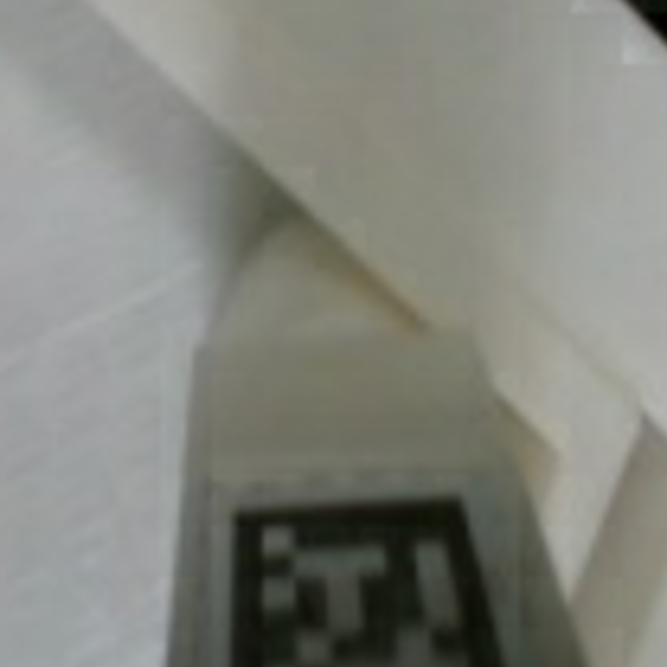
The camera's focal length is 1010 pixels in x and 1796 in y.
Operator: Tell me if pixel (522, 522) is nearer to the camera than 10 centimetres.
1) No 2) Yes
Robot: 2) Yes
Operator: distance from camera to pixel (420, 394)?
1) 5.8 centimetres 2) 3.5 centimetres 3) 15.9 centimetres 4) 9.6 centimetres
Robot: 4) 9.6 centimetres
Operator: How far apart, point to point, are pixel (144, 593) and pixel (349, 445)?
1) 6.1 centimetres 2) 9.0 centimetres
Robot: 1) 6.1 centimetres
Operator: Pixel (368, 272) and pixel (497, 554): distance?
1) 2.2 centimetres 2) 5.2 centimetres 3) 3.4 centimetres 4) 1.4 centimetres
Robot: 3) 3.4 centimetres
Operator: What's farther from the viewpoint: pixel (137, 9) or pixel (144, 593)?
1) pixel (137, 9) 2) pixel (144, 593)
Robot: 2) pixel (144, 593)
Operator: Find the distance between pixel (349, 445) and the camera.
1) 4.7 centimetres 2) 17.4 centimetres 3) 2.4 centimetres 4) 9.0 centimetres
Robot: 4) 9.0 centimetres
